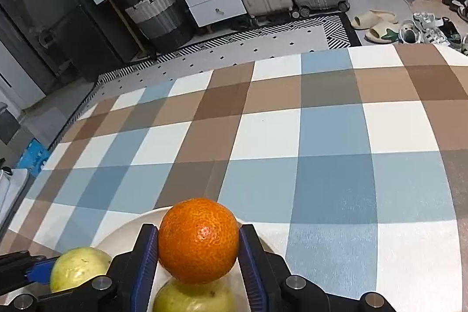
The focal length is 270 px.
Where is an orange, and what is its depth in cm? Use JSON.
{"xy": [197, 235], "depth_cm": 10.8}
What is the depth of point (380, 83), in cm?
22.6
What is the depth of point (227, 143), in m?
0.271
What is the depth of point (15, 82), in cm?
260.7
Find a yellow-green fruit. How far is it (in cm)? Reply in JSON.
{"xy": [83, 264], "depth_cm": 15.4}
